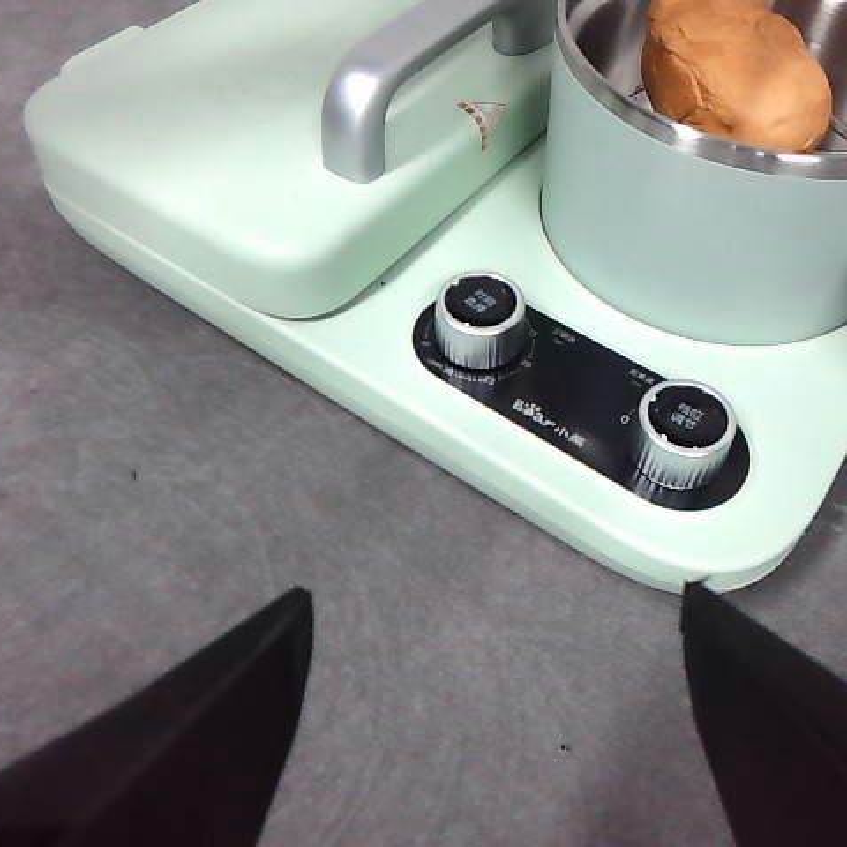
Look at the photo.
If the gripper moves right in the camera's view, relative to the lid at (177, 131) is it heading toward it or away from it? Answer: away from it
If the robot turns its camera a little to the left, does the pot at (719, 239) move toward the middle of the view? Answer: no
